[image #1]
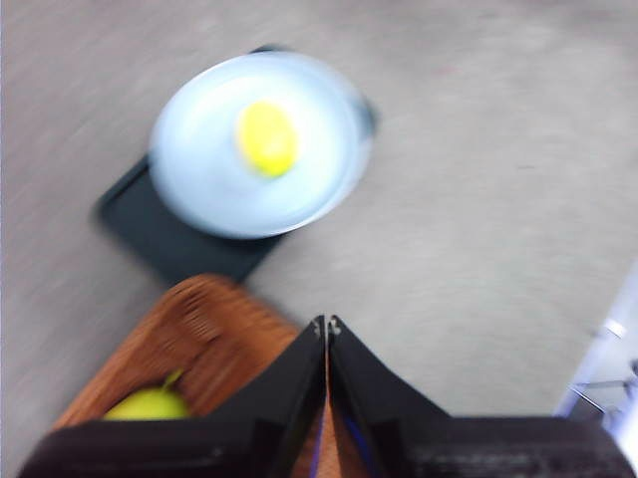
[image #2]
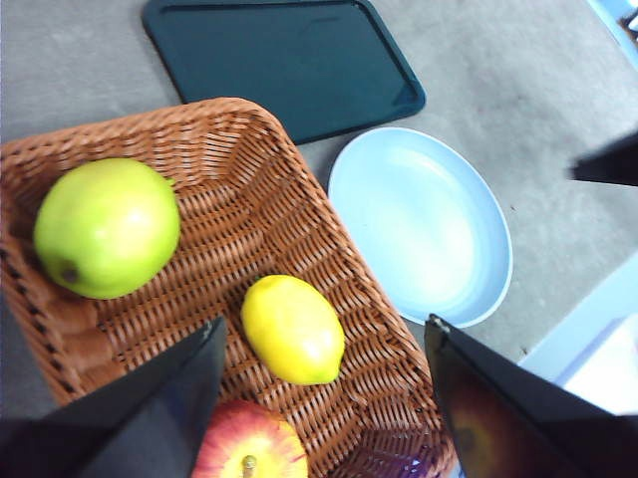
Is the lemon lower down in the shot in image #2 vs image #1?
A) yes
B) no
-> A)
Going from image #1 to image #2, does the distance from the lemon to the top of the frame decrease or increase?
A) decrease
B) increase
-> B)
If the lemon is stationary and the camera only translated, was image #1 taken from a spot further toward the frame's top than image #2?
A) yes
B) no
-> B)
